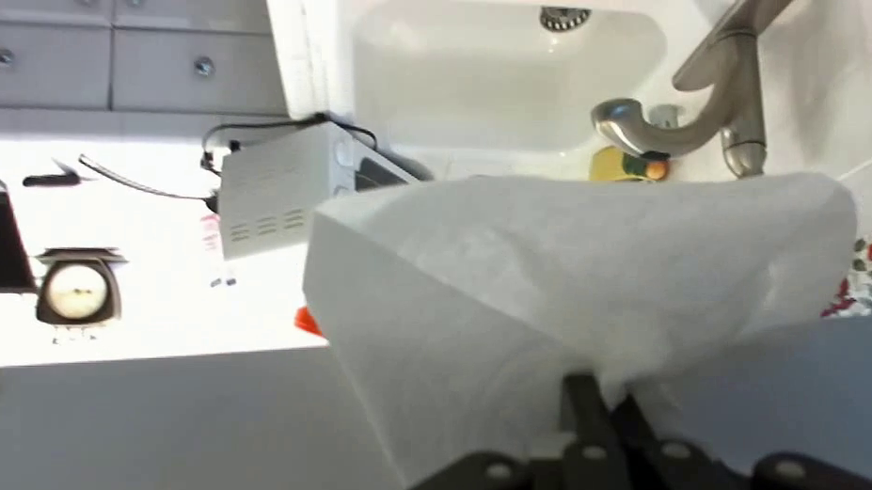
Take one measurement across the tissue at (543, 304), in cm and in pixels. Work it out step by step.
Actual span ≈ 13.2 cm
Opposite edges: (332, 349), (853, 240)
Apparent span = √((853 − 332)² + (349 − 240)²) = 532 px
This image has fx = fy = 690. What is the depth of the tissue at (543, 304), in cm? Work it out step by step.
Distance from the camera = focal length × actual span / apparent span = 690 × 13.2 / 532 = 17.1 cm
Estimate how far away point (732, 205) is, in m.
0.164
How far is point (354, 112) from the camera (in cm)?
110.3
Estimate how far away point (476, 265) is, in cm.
17.2
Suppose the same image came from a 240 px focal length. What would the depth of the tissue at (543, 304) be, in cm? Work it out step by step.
Distance from the camera = focal length × actual span / apparent span = 240 × 13.2 / 532 = 6.0 cm
